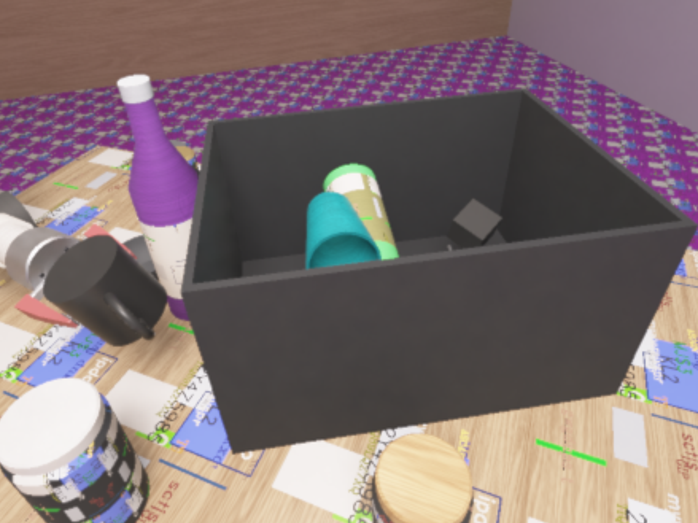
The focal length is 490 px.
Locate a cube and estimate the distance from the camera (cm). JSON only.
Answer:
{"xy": [474, 226], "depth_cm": 58.1}

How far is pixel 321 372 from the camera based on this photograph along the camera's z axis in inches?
17.19

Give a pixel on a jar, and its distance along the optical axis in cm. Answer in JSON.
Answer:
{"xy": [72, 463], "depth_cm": 36.2}

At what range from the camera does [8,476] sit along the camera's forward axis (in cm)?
35.8

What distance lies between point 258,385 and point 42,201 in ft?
2.217

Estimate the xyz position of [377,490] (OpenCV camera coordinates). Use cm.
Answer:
(1.9, 15.2, 34.2)

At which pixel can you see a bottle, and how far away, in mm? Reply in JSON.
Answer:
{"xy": [159, 189], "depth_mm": 509}

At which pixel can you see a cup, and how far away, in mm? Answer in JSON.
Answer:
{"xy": [334, 221], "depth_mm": 448}

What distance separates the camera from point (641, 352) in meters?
0.579

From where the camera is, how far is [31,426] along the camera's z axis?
36.7 centimetres

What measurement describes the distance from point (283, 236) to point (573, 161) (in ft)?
1.242

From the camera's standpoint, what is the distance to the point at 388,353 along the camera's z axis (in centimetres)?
43.5

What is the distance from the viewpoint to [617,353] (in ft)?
1.608

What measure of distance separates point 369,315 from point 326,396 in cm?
10.6

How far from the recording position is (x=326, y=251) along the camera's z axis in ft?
1.663

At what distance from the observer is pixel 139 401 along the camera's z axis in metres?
0.544

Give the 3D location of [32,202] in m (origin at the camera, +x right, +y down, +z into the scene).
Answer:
(-0.570, -0.106, 0.860)

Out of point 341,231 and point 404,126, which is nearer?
point 341,231

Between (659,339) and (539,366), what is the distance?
20.8 cm
